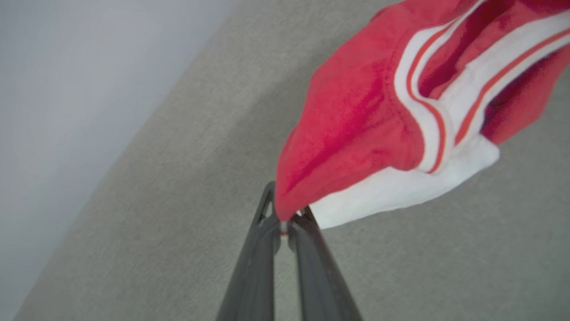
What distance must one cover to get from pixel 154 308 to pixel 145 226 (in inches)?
3.31

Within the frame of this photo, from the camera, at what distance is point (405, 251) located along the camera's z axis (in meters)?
0.217

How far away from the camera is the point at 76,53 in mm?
251

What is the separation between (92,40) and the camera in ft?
0.835

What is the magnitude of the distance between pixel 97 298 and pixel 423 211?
35.8 cm

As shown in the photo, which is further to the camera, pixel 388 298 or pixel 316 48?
pixel 316 48

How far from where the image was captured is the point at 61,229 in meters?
0.247

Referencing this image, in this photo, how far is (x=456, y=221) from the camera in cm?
22.2

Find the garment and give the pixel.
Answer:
[356,125]

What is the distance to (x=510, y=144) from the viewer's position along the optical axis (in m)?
0.237

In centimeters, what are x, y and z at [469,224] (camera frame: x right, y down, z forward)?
(19.4, 7.3, 22.2)

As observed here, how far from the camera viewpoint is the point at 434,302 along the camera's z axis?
0.211 meters

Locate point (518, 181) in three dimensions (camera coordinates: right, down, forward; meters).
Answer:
(0.263, 0.029, 0.233)

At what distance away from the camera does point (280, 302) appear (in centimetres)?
20.9

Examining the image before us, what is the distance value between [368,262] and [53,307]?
13.80 inches

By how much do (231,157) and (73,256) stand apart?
21.3cm
